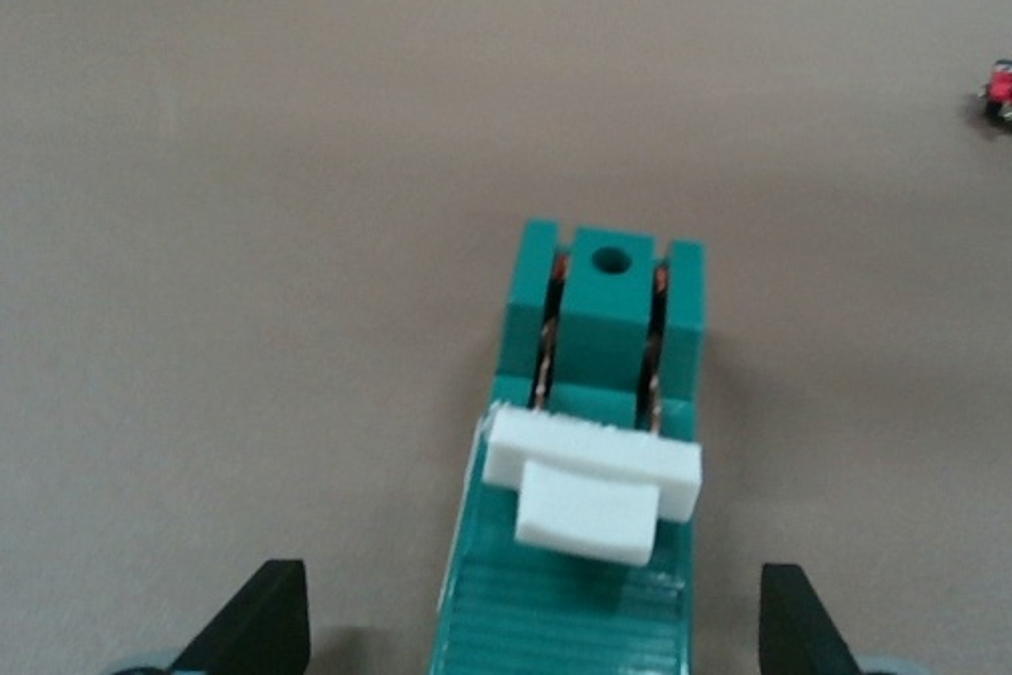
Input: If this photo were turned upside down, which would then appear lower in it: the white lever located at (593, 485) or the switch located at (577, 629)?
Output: the white lever
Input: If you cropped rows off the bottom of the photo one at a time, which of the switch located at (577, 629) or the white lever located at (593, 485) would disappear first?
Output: the switch
